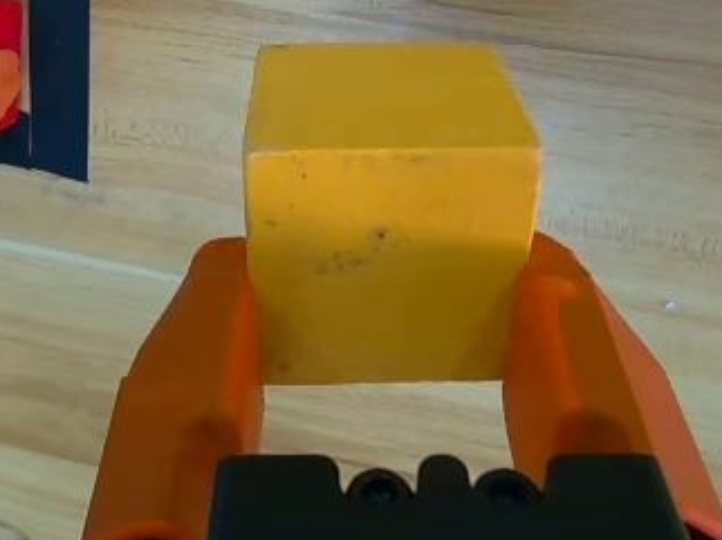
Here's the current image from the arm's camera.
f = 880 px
Operator: Let me know the depth of the yellow cube at (x=389, y=222). No need to be exact.
Robot: Approximately 12 centimetres
Operator: For this image, determine the depth of the point at (x=631, y=7). No need to be exact.
Robot: Approximately 23 centimetres
Operator: The point at (x=241, y=467) or the point at (x=415, y=79): which one is nearer the camera?
Robot: The point at (x=241, y=467)
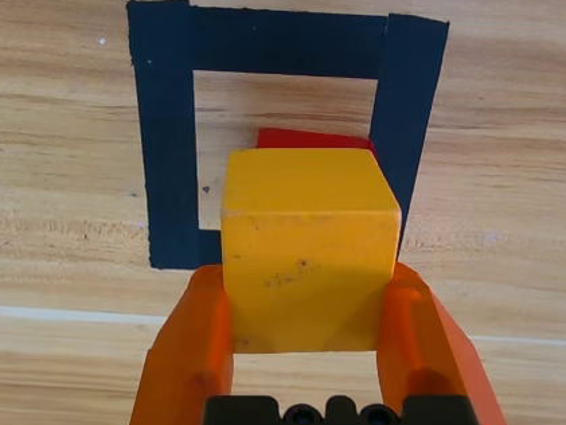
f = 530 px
Operator: Let me know the depth of the black tape rectangle at (x=163, y=135). No need to be exact.
Robot: Approximately 19 centimetres
Operator: For this image, determine the depth of the yellow cube at (x=308, y=256). No need to be exact.
Robot: Approximately 12 centimetres
Operator: The point at (x=104, y=285) or the point at (x=324, y=339): which one is nearer the camera?
Robot: The point at (x=324, y=339)
